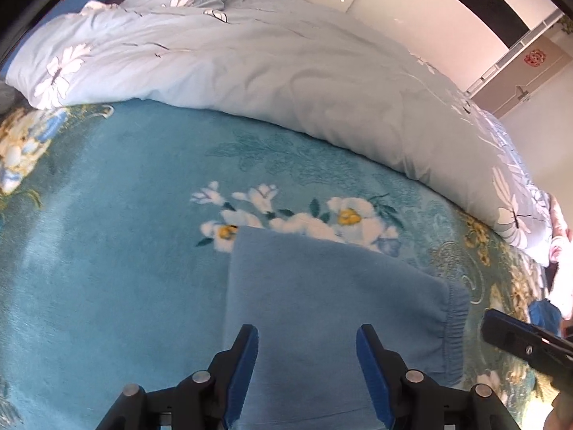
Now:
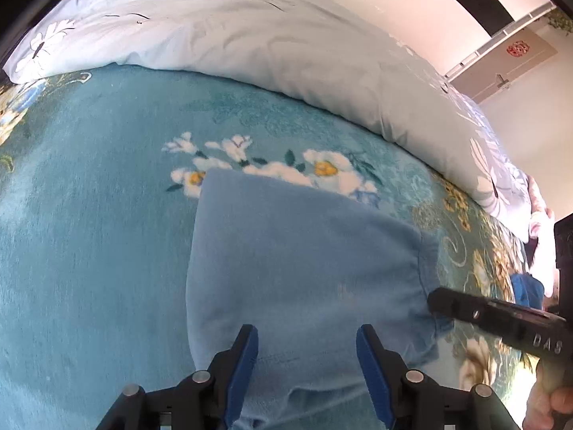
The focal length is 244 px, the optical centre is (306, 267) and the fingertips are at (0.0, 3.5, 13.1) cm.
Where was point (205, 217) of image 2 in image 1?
[239, 277]
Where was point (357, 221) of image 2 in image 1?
[382, 277]
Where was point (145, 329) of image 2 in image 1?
[181, 371]
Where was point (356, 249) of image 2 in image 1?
[379, 306]
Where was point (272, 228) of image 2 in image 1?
[300, 287]
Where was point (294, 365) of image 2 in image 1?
[313, 403]
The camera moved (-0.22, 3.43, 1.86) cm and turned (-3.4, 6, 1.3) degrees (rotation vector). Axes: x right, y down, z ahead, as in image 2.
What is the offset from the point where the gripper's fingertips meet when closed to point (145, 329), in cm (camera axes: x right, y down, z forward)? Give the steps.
Same point in image 1: (181, 371)
Lens distortion: too large to triangulate
Estimated depth ≈ 14.1 cm
Right of the camera ≈ -11.3 cm
Down from the camera ≈ 4.4 cm
From the fingertips = (right, down, depth) - fingertips = (-11.3, 4.4, 14.1) - (0.0, 3.5, 13.1) = (-11.3, 0.9, 1.0) cm
Would the fingertips close on that exact spot? no
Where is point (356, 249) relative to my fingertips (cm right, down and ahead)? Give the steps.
Same point in image 1: (379, 306)
Lens distortion: small
With the camera's turn undone = (379, 306) rotated by (3.4, -6, -1.3) degrees = (352, 289)
Parallax in y = 289 - 249 = 40 px
Pixels from centre = 289 - 267 = 22 px
Depth = (focal length × move down - pixels from centre × move ahead) / parallax = (244 × 3.43 - 22 × 1.86) / 40 = (836.92 - 40.92) / 40 = 796 / 40 = 19.9 cm
Right of the camera = (x - centre x) × depth / focal length = (356 - 306) × 19.9 / 244 = 4.1 cm
Down from the camera = (y - centre y) × depth / focal length = (249 - 267) × 19.9 / 244 = -1.5 cm
From the fingertips = (right, down, depth) - fingertips = (4.1, -1.5, 19.9) - (0.0, 3.5, 13.1) = (4.1, -5.0, 6.8) cm
Would the fingertips close on that exact spot? no
